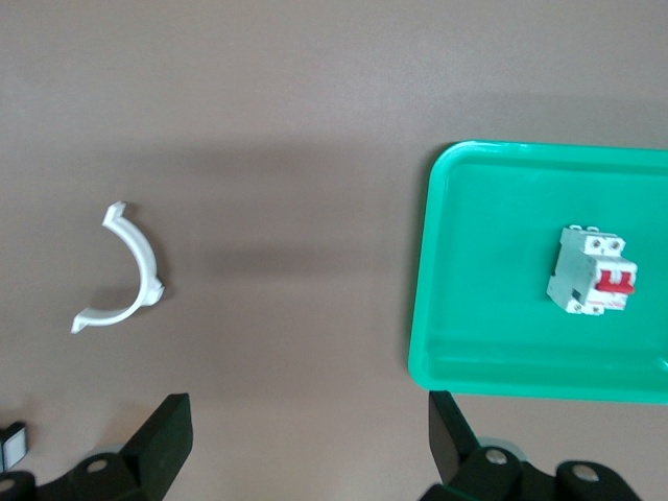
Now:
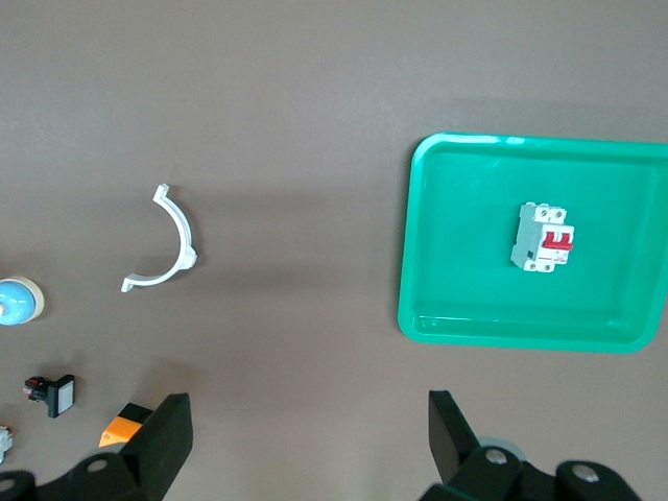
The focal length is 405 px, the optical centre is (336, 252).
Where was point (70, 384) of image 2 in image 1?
[20, 433]
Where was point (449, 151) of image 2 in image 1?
[476, 163]
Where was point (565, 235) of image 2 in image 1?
[624, 274]
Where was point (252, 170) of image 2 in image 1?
[227, 185]
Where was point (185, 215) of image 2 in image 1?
[146, 239]
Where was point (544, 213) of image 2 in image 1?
[596, 244]
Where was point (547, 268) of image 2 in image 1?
[595, 310]
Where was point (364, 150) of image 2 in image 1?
[369, 160]
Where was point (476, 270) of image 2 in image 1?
[504, 305]
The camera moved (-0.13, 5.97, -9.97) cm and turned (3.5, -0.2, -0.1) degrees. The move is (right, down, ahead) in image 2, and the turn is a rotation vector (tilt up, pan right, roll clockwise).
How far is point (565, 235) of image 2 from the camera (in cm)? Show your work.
Match in image 1: (624, 274)
Lens distortion: small
Without the rotation = (624, 274) rotated by (-3.5, 0.2, 0.1) degrees = (628, 300)
Parallax in y = 300 − 235 = 65 px
Pixels from centre = 300 − 252 = 48 px
Depth = (focal length × move down − pixels from centre × move ahead) ÷ parallax = (405 × 5.97 − 48 × (-9.97)) ÷ 65 = (2417.85 − (-478.56)) ÷ 65 = 2896.41 ÷ 65 = 44.6 cm
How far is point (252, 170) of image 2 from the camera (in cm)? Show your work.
Match in image 1: (227, 185)
Lens distortion: small
Without the rotation = (227, 185) rotated by (-3.5, 0.2, 0.1) degrees = (229, 210)
Parallax in y = 210 − 170 = 40 px
Pixels from centre = 210 − 252 = -42 px
Depth = (focal length × move down − pixels from centre × move ahead) ÷ parallax = (405 × 5.97 − (-42) × (-9.97)) ÷ 40 = (2417.85 − 418.74) ÷ 40 = 1999.11 ÷ 40 = 50.0 cm
